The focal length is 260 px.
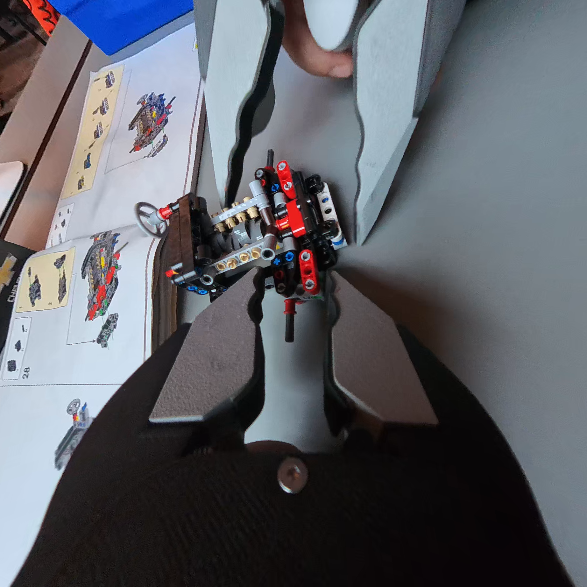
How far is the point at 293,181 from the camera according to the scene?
152 millimetres

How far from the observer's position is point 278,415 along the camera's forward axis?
0.145 metres

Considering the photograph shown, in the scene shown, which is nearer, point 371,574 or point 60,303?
point 371,574

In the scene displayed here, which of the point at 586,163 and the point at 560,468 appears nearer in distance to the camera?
the point at 560,468

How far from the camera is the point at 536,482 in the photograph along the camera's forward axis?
0.101 metres

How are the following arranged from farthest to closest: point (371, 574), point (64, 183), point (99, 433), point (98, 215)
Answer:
point (64, 183) → point (98, 215) → point (99, 433) → point (371, 574)

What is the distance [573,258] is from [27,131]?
0.657m

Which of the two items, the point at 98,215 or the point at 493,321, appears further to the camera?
the point at 98,215

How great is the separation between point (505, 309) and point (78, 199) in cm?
38.5

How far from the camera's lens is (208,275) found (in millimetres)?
144

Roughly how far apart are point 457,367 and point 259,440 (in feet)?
0.364

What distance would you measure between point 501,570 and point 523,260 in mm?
130

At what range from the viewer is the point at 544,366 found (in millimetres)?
110

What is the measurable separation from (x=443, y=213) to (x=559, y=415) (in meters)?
0.105

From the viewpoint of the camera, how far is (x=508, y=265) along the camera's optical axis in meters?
0.125

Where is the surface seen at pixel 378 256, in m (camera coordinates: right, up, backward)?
(0.050, 0.022, -0.150)

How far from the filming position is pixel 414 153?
0.158 meters

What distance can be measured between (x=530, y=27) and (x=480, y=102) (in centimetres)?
5.4

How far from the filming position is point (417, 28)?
0.098 meters

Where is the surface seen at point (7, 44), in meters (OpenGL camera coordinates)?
(-3.238, 2.822, -2.965)

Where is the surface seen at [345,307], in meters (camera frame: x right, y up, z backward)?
(0.021, -0.005, -0.102)

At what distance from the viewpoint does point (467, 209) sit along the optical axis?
0.454ft

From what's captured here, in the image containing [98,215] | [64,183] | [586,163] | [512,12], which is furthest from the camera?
[64,183]
